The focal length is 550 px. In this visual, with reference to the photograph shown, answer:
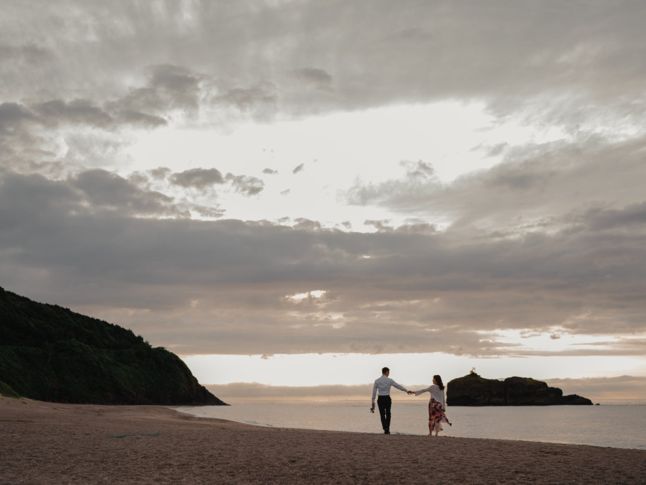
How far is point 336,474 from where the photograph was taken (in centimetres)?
1169

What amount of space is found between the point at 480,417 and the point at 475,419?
7306 millimetres

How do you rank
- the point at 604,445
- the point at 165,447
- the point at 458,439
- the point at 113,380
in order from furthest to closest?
the point at 113,380
the point at 604,445
the point at 458,439
the point at 165,447

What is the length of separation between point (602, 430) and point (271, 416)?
40.0 metres

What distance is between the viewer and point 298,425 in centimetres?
4767

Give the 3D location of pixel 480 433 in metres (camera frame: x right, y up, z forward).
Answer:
(12.14, -14.64, 42.25)

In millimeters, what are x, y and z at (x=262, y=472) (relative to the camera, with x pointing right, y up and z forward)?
(-1276, -4904, 11853)

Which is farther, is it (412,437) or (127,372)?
(127,372)

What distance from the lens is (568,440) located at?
3777cm

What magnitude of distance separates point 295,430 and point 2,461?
14.5 meters

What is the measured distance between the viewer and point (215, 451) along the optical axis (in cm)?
1462

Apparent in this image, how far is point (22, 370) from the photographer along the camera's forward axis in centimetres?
5647

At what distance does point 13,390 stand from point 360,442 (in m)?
43.8

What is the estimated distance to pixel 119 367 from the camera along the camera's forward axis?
73.8m

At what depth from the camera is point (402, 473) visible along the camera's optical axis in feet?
38.3

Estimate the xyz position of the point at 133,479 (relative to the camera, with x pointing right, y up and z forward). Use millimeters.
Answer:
(-3665, -4598, 10839)

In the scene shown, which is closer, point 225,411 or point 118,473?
point 118,473

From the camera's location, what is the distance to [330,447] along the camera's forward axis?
16.0 metres

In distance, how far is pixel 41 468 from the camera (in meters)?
11.8

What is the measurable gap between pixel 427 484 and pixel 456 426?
45.5 m

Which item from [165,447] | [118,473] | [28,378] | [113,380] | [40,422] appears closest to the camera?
[118,473]

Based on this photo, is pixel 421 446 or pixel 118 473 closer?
pixel 118 473

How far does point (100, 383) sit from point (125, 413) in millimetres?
30864
